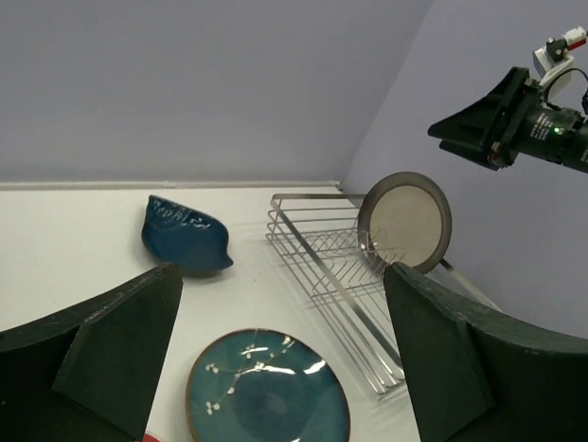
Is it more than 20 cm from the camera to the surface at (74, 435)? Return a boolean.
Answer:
False
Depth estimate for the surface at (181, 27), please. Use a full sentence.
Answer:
The surface at (181, 27) sits 63.9 cm from the camera.
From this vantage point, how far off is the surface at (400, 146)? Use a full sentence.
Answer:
The distance between the lens and the surface at (400, 146) is 100.4 cm.
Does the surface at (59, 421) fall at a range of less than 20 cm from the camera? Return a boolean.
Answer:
True
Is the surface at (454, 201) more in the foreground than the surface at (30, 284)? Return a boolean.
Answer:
False
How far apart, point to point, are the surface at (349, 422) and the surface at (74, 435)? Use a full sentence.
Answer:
The real-world distance between the surface at (349, 422) and the surface at (74, 435) is approximately 46.0 cm.
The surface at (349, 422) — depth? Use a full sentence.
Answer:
The distance from the camera to the surface at (349, 422) comes out to 47.0 cm.
